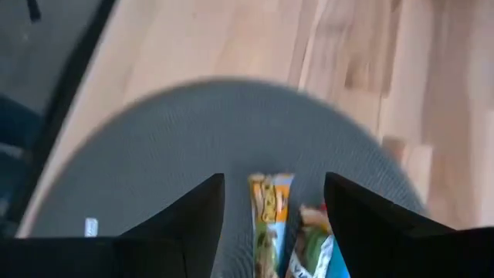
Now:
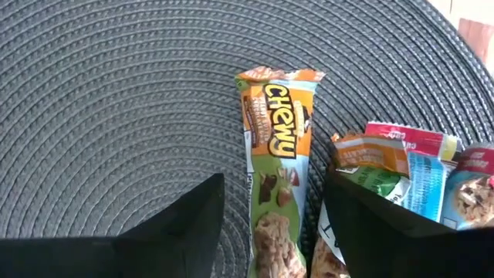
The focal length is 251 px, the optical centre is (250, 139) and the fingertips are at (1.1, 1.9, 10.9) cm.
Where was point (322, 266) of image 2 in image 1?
out of view
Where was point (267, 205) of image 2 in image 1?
[260, 248]
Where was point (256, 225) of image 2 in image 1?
[256, 261]
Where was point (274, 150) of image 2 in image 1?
[264, 219]
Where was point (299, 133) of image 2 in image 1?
[278, 210]
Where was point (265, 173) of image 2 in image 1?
[260, 230]
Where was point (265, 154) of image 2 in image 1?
[260, 221]
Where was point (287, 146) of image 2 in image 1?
[271, 217]
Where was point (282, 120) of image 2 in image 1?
[269, 203]
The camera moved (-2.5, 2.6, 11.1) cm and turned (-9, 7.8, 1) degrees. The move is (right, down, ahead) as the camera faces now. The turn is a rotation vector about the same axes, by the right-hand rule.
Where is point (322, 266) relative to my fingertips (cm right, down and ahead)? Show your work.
Same point in image 1: out of view, so can't triangulate
Depth ~ 10.3 cm
Right of the camera = (x - centre x) * depth / focal length = (322 - 250) * 10.3 / 251 = 3.0 cm
Down from the camera = (y - centre y) * depth / focal length = (266 - 139) * 10.3 / 251 = 5.2 cm
Offset = (right, down, depth) - fingertips = (3.0, 5.2, 10.3) - (1.1, 1.9, 10.9) = (1.9, 3.3, -0.6) cm
Would closing now pinch that exact spot? no
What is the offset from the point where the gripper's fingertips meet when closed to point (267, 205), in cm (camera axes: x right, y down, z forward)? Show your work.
Same point in image 1: (260, 248)
Lens distortion: small
Without the rotation = (260, 248) rotated by (9, -7.8, -1) degrees = (228, 204)
Disparity in x = 228 - 267 = -39 px
Pixels from centre = 228 - 250 = -22 px
Depth = (focal length * move right - pixels from centre * move ahead) / disparity = (251 * (-2.5) - (-22) * 11.1) / (-39) = (-627.5 - (-244.2)) / (-39) = -383.3 / (-39) = 9.8 cm
Right of the camera = (x - centre x) * depth / focal length = (267 - 250) * 9.8 / 251 = 0.7 cm
Down from the camera = (y - centre y) * depth / focal length = (205 - 139) * 9.8 / 251 = 2.6 cm
Offset = (right, down, depth) - fingertips = (0.7, 2.6, 9.8) - (1.1, 1.9, 10.9) = (-0.4, 0.7, -1.1) cm
Would closing now pinch that exact spot? yes
